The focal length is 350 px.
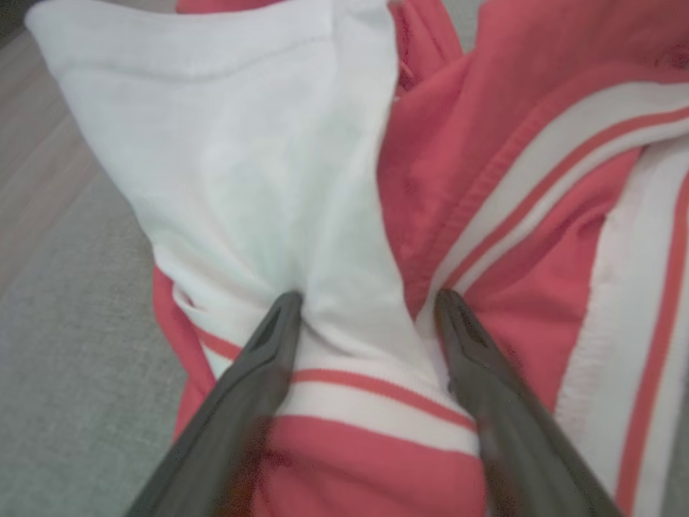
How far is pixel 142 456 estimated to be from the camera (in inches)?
3.93

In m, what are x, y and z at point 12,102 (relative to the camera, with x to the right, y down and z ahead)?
(-0.913, -0.431, 0.999)

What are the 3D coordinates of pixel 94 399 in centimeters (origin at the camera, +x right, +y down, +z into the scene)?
(-7.9, 4.4, 11.2)

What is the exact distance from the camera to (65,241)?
0.16 metres

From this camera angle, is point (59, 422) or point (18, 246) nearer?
point (59, 422)

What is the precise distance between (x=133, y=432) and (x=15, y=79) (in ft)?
4.72

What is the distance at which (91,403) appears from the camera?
0.11 meters

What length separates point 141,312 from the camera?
0.12 metres

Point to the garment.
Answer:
(526, 164)

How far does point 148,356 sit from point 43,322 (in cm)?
5.2

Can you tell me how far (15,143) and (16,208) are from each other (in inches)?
9.53

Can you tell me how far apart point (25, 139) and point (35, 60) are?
0.40 m

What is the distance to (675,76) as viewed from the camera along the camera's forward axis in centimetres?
10.3

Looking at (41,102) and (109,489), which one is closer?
(109,489)

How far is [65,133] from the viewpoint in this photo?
87.5 centimetres

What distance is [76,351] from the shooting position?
123mm

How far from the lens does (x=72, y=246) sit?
0.15 metres

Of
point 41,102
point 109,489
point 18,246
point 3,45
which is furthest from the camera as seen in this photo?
point 3,45
